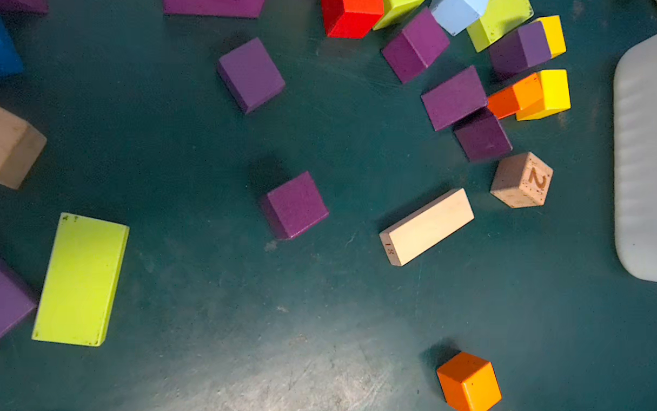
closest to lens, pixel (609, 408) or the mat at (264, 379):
The mat at (264, 379).
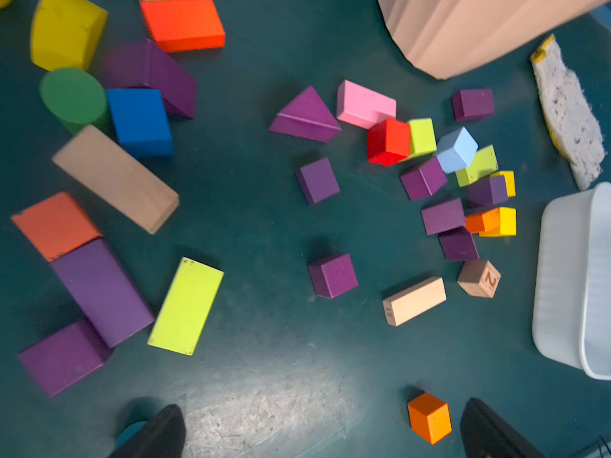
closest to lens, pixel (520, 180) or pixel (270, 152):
Pixel (270, 152).
